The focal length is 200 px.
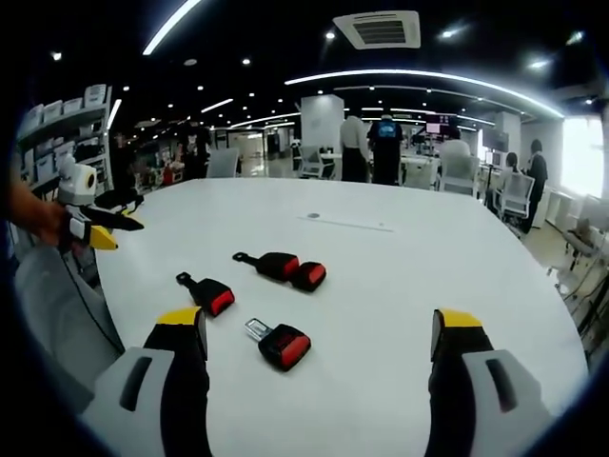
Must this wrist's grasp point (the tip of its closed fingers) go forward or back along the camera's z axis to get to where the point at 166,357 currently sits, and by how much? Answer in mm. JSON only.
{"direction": "back", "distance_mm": 73}

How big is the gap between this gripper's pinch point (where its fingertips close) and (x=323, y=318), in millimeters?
158

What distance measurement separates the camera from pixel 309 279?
31.5 centimetres

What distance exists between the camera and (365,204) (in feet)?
2.558

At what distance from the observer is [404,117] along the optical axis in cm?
499.7

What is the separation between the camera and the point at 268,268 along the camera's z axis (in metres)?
0.356

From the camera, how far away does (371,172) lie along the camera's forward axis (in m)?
2.842

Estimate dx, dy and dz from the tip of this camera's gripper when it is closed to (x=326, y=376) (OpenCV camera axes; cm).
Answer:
(1.4, 10.8, 5.2)

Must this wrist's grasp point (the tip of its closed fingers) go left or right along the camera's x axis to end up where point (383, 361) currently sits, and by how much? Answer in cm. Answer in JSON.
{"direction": "right", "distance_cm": 8.2}

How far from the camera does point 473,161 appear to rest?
177.7 centimetres

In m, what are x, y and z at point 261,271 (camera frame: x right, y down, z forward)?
(-0.093, 0.091, 0.368)

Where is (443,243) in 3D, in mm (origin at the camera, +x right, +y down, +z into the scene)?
(351, 50, 444)

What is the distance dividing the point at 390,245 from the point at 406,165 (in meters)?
2.934

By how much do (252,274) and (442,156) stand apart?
8.674 feet

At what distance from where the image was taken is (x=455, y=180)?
2.003m

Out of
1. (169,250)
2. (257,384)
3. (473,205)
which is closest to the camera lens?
(257,384)

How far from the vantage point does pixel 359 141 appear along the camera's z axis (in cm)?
250.7

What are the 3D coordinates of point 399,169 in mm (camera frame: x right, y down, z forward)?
(1303, -796, 2681)

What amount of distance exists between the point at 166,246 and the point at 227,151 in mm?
1432

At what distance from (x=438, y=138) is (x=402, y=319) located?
3.714 metres

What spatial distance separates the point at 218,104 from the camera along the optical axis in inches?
192.28

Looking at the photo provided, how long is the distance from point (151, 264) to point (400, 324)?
1.798 ft

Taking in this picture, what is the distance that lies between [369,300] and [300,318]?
0.113m

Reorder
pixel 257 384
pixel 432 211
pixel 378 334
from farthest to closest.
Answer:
pixel 432 211 → pixel 378 334 → pixel 257 384

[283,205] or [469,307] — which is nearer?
[469,307]

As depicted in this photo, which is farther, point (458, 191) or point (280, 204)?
point (458, 191)

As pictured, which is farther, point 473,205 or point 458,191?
point 458,191
